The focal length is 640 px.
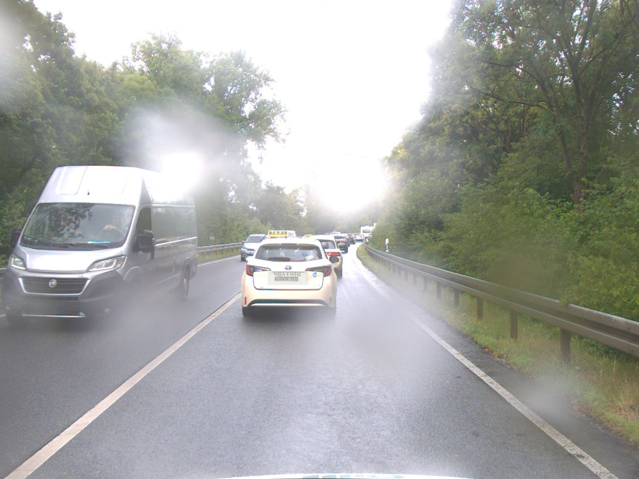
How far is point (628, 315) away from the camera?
7.08 meters

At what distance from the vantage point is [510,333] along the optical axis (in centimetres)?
985

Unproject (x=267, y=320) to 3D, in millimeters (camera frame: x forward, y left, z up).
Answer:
(11464, 923, -1373)

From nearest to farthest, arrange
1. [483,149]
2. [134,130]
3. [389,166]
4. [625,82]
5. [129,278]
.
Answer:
[129,278], [625,82], [483,149], [134,130], [389,166]

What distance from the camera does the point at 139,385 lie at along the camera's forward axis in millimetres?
6537

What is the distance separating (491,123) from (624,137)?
889 cm

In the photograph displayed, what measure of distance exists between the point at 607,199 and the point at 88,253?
9.43 m

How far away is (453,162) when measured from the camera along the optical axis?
27482 mm

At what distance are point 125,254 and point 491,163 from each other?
854 inches

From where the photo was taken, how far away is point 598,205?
1292 centimetres

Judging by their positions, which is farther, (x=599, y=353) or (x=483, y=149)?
(x=483, y=149)

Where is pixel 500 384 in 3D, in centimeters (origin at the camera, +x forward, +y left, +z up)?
(672, -188, -144)

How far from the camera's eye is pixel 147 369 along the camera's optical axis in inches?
285

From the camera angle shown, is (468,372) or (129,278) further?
(129,278)

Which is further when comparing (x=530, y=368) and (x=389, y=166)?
(x=389, y=166)

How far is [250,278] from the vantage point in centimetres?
1118

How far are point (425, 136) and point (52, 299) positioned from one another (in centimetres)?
2470

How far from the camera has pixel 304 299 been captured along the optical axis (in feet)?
36.3

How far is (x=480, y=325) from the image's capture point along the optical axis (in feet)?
33.0

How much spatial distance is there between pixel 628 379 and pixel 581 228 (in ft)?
24.1

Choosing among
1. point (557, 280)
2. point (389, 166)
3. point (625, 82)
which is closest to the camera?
point (557, 280)

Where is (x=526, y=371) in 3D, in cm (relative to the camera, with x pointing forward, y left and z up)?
(722, -231, -141)

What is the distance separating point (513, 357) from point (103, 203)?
789 centimetres
